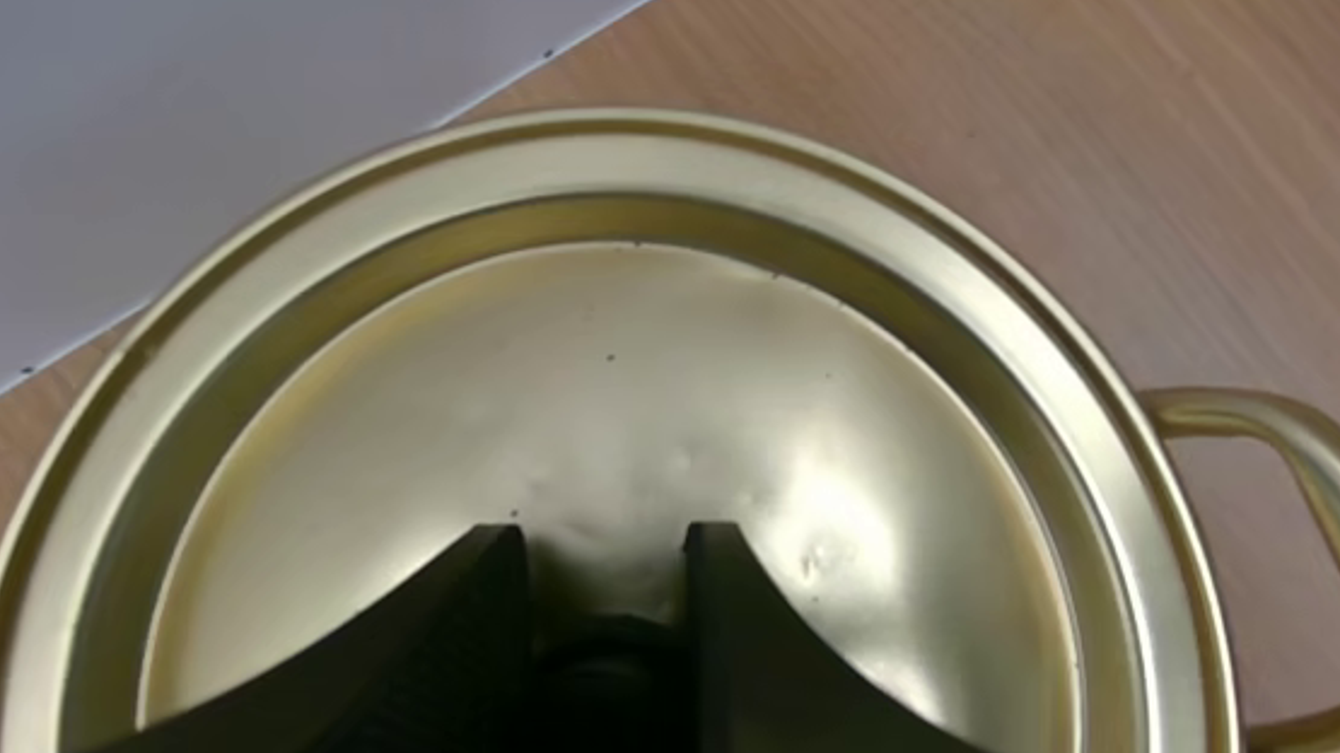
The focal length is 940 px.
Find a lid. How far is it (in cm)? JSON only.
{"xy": [597, 329], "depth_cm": 13.7}
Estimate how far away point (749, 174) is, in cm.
13.2
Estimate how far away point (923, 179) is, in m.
0.217
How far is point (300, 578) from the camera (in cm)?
13.1
